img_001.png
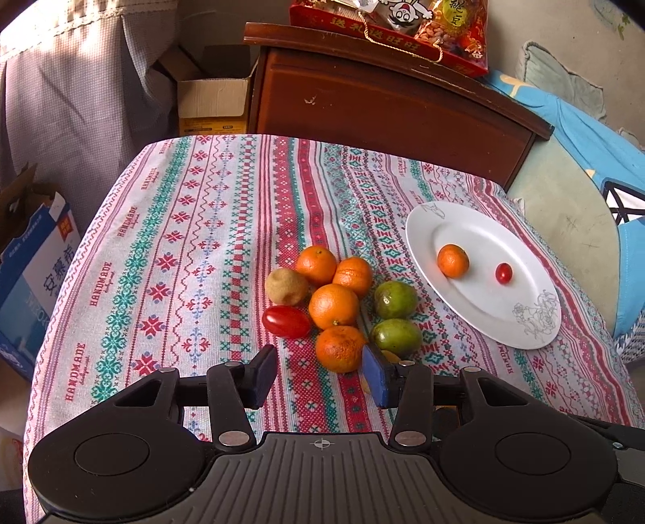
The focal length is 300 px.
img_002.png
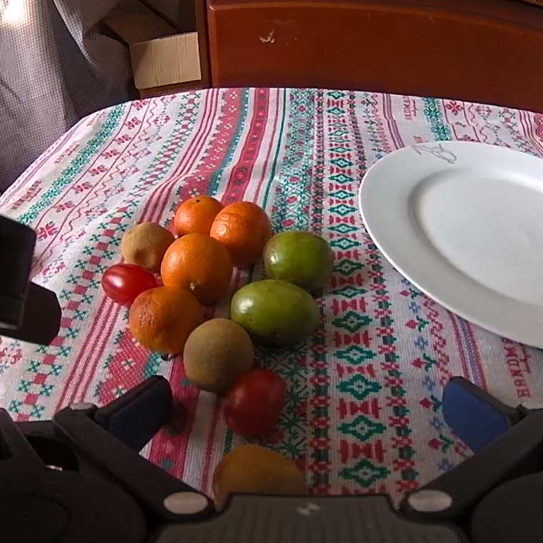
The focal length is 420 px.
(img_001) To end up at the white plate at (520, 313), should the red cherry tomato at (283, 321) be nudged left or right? right
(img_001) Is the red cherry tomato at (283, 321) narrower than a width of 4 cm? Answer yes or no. yes
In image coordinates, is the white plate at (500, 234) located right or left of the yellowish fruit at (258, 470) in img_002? right
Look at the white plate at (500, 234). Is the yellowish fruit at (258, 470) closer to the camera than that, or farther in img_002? closer
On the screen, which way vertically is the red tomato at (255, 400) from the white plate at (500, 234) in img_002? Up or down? down
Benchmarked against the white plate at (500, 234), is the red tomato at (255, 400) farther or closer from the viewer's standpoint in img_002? closer
